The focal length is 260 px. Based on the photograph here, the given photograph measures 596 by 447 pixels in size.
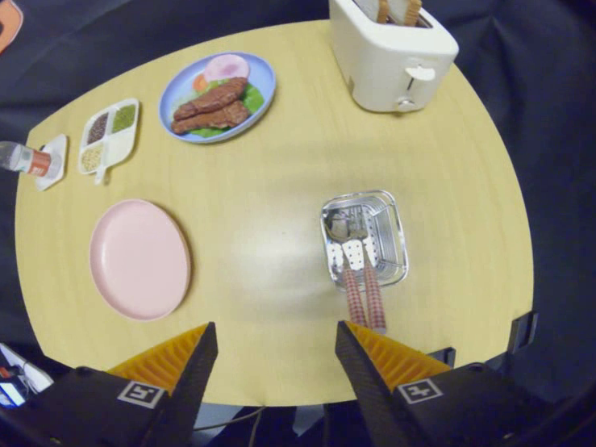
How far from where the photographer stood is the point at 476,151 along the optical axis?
1.079ft

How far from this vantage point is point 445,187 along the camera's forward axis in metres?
0.330

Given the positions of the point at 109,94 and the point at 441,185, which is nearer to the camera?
the point at 441,185

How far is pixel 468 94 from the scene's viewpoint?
337 mm

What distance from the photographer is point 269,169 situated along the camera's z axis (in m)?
0.359

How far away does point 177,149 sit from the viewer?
37.5cm

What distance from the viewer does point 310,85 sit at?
36.3 cm

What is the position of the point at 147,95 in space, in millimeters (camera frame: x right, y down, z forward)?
(-292, -291, 390)

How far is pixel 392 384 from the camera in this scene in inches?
3.05

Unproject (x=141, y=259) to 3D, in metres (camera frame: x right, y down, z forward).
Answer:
(-0.245, 0.067, 0.354)

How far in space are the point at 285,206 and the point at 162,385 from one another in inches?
11.83

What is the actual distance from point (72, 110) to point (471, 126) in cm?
88.5

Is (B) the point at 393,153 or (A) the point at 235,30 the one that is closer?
(B) the point at 393,153

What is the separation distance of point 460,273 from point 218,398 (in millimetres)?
440

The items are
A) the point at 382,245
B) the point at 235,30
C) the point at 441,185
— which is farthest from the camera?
the point at 235,30

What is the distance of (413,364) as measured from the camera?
0.296ft

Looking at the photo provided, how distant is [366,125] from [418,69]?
13.9 centimetres

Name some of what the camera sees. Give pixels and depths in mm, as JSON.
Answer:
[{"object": "white toaster", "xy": [390, 54], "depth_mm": 204}, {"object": "pale wooden tabletop", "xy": [270, 187], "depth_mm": 356}]
